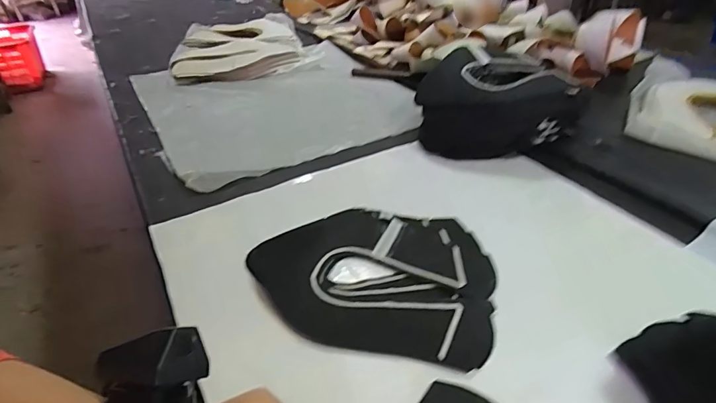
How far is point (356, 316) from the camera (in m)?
0.442
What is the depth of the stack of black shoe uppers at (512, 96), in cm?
65.8
